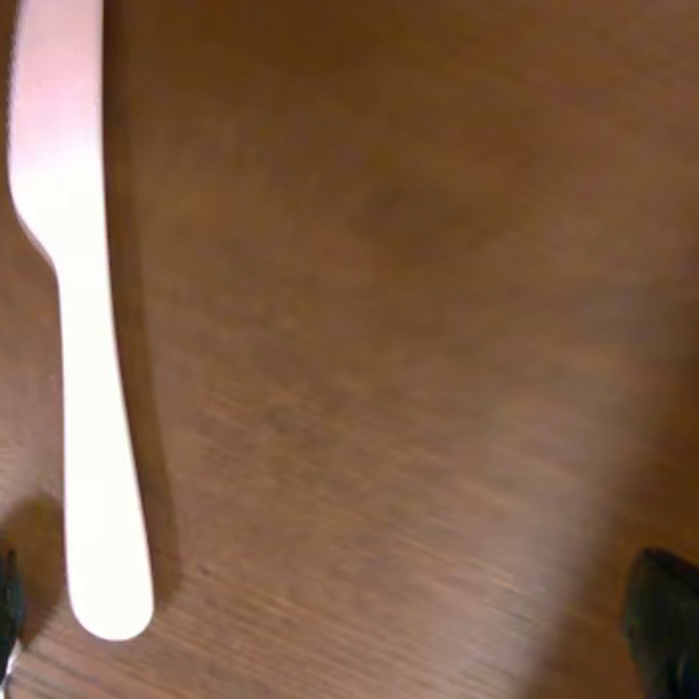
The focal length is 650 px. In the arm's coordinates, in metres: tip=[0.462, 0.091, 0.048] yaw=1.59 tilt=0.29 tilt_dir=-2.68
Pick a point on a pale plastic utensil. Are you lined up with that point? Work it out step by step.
Pale plastic utensil: at (54, 106)
Going straight down, the gripper lands at: (353, 456)
Error right in the image ~ -0.067 m
Error up in the image ~ 0.078 m
Image right, in the arm's axes = (cos(yaw), sin(yaw)) = (cos(1.59), sin(1.59)) = (-0.019, 1.000)
Image up, in the arm's axes = (-sin(yaw), cos(yaw)) = (-1.000, -0.019)
Move = error right * image right + error up * image up = -0.067 * (-0.019, 1.000) + 0.078 * (-1.000, -0.019) = (-0.077, -0.068) m
Target = tip + move = (0.462, 0.091) + (-0.077, -0.068) = (0.385, 0.023) m
Length of the move = sqrt((-0.077)**2 + (-0.068)**2) = 0.103 m
Lined up (within 0.02 m)? 0.103 >= 0.02, so no
